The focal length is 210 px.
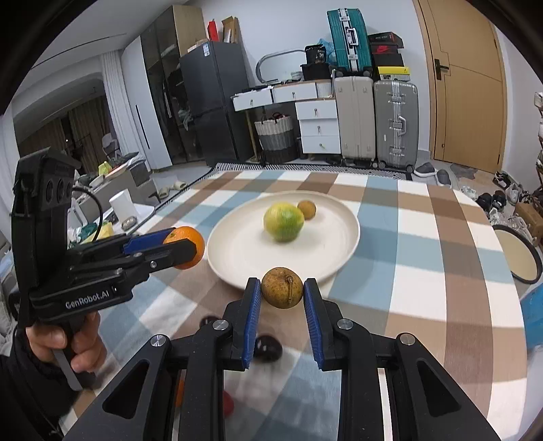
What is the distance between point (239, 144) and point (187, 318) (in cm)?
212.9

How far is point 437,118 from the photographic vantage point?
52.14 inches

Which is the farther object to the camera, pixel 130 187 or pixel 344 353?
pixel 130 187

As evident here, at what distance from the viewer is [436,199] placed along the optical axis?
0.995 feet

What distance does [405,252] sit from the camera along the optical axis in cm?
22.8

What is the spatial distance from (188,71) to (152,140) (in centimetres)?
143.7

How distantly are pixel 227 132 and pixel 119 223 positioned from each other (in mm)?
1597

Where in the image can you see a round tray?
(523,254)

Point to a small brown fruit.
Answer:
[306,209]

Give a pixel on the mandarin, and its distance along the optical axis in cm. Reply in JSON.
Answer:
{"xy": [189, 234], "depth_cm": 16.7}

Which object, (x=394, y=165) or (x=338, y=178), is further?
(x=394, y=165)

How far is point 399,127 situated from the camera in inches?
47.72

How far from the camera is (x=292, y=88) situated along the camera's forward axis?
1406 millimetres

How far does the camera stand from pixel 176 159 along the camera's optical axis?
2.627 meters

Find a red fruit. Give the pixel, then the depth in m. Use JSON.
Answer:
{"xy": [228, 404], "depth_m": 0.124}

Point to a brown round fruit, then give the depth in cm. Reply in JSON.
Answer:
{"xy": [282, 288], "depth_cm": 11.6}

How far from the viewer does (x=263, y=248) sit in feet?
0.907

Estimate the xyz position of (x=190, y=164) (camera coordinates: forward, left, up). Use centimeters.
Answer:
(265.5, 130.2, 100.7)

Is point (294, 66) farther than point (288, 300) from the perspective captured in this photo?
Yes

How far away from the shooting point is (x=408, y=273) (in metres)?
0.202

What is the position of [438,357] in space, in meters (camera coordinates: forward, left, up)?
(0.120, -0.138, -0.108)

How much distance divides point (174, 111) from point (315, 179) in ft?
8.604
